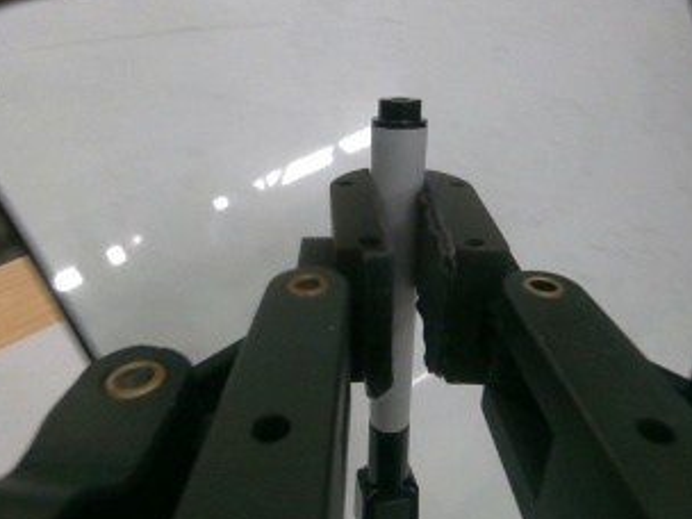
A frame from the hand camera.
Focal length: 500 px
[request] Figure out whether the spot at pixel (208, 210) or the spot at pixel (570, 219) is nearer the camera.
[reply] I'd say the spot at pixel (208, 210).
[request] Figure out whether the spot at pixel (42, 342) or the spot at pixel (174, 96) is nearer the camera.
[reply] I'd say the spot at pixel (174, 96).
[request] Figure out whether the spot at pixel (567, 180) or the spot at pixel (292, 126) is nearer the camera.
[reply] I'd say the spot at pixel (292, 126).
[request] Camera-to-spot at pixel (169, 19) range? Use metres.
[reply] Approximately 0.17 meters.
